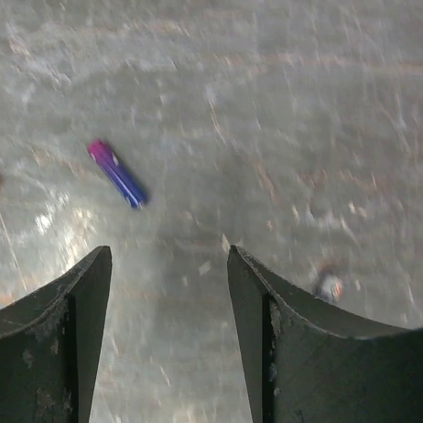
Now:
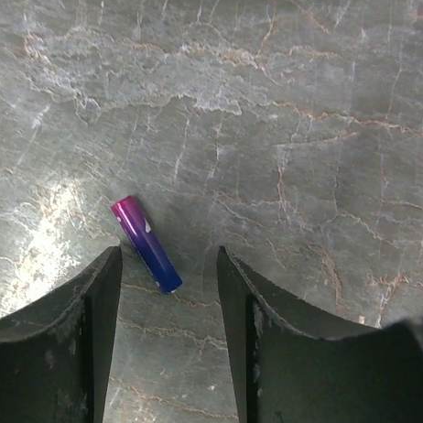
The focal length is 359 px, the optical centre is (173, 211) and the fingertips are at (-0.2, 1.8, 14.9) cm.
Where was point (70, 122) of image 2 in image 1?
[50, 94]
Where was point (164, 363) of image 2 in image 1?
[144, 264]
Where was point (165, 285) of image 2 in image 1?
[135, 203]
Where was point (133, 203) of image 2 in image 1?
[102, 143]
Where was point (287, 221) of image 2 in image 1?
[222, 141]
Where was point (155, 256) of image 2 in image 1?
[124, 180]
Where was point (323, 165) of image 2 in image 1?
[244, 96]
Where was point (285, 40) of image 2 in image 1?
[199, 7]
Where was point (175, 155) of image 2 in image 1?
[130, 106]
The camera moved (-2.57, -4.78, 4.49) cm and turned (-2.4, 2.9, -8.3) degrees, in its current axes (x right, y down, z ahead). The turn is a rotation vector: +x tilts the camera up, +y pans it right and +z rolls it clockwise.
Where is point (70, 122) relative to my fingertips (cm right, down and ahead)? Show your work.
Match in image 1: (50, 94)
Lens distortion: small
Without the rotation = (50, 94) rotated by (2.4, -2.9, 8.3) degrees = (47, 56)
Shift in y = 56 − 122 = -66 px
Pixels from centre = 56 − 211 = -155 px
Depth = (focal length × move down − pixels from centre × move ahead) / shift = (359 × (-4.78) − (-155) × 4.49) / (-66) = (-1716.02 − (-695.95)) / (-66) = -1020.07 / (-66) = 15.5 cm
Right of the camera = (x − centre x) × depth / focal length = (70 − 173) × 15.5 / 359 = -4.4 cm
Down from the camera = (y − centre y) × depth / focal length = (122 − 211) × 15.5 / 359 = -3.8 cm
From the fingertips = (right, down, depth) − fingertips = (-4.4, -3.8, 15.5) − (-0.2, 1.8, 14.9) = (-4.2, -5.6, 0.6) cm
Would closing now pinch that exact spot? no
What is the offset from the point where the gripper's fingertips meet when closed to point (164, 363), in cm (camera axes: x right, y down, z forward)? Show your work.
Match in image 1: (144, 264)
Lens distortion: small
Without the rotation = (144, 264) rotated by (2.4, -2.9, 8.3) degrees = (120, 243)
Shift in y = 243 − 363 = -120 px
Pixels from centre = 243 − 211 = 32 px
Depth = (focal length × move down − pixels from centre × move ahead) / shift = (359 × (-4.78) − 32 × 4.49) / (-120) = (-1716.02 − 143.68) / (-120) = -1859.7 / (-120) = 15.5 cm
Right of the camera = (x − centre x) × depth / focal length = (164 − 173) × 15.5 / 359 = -0.4 cm
Down from the camera = (y − centre y) × depth / focal length = (363 − 211) × 15.5 / 359 = 6.6 cm
From the fingertips = (right, down, depth) − fingertips = (-0.4, 6.6, 15.5) − (-0.2, 1.8, 14.9) = (-0.2, 4.8, 0.6) cm
Would closing now pinch that exact spot? no
